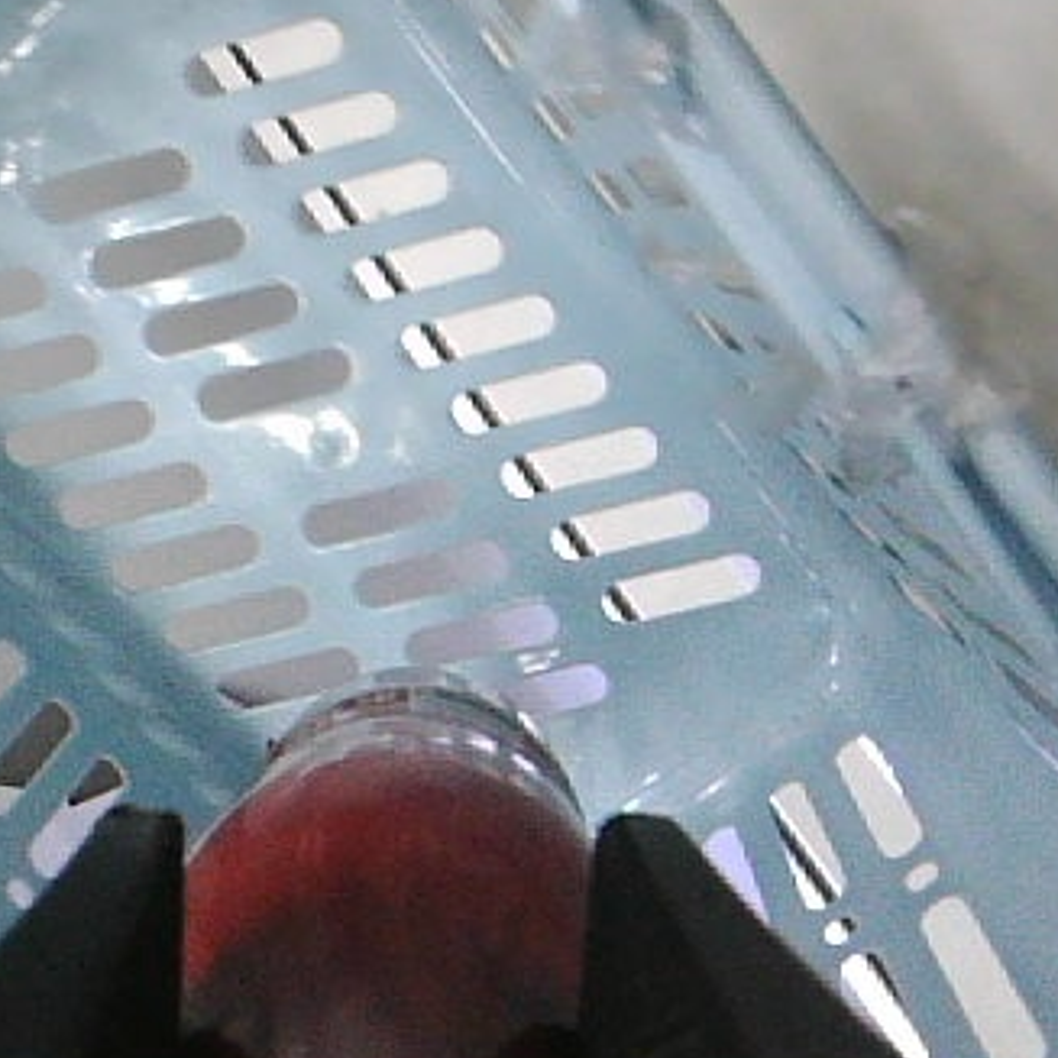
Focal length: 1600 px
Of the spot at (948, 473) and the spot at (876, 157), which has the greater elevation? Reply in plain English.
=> The one that's higher is the spot at (948, 473).
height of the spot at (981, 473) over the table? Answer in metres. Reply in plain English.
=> Relative to the table, the height of the spot at (981, 473) is 0.11 meters.
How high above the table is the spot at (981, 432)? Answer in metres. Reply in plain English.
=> Measured up from the table, the spot at (981, 432) is at 0.11 meters.
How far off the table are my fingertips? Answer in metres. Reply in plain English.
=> The fingertips are 0.18 meters off the table.
